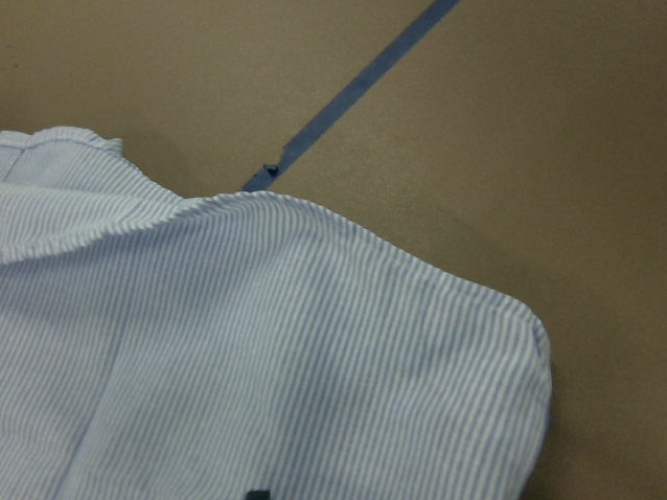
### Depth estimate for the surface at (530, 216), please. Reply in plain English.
Around 17.8 centimeters.

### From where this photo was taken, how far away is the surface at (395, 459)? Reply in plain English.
15.9 centimeters.

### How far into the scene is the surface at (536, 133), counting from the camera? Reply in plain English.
The surface at (536, 133) sits about 19.0 centimeters away.

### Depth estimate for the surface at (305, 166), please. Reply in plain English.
21.1 centimeters.

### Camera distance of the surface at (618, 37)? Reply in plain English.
Estimated at 19.6 centimeters.

